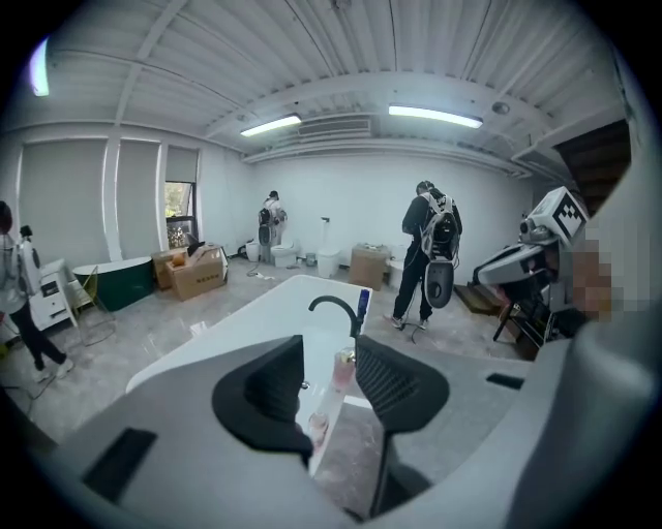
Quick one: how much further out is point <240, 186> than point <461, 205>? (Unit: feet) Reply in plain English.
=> Taking point <461, 205> as the reference, point <240, 186> is farther away by 3.6 ft.
